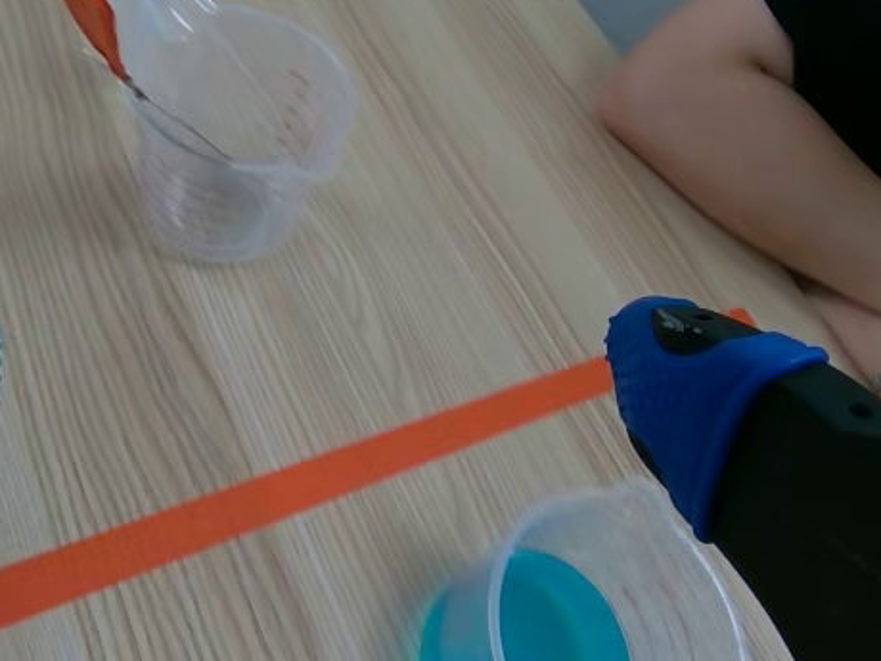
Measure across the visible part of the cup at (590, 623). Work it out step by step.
True span: about 10.7 cm
Endpoints: (426, 623), (736, 623)
Span in the image = 736 - 426 = 310 px
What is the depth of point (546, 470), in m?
0.358
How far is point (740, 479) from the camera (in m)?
0.089
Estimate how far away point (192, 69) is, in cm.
33.8
